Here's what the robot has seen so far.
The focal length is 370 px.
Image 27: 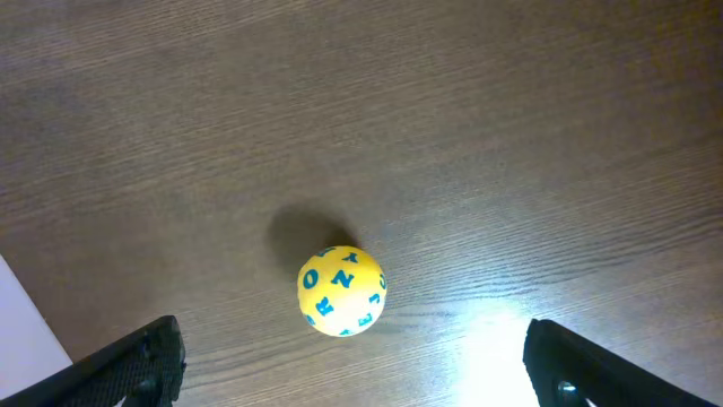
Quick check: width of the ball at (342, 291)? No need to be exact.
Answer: Roughly 63 mm.
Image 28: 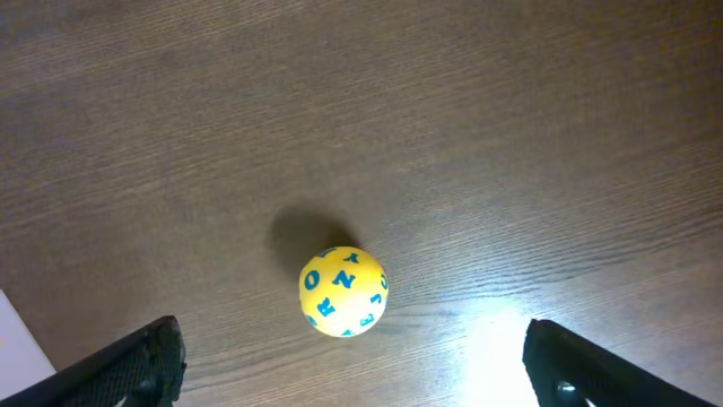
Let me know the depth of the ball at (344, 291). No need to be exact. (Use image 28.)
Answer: Somewhere near 246 mm.
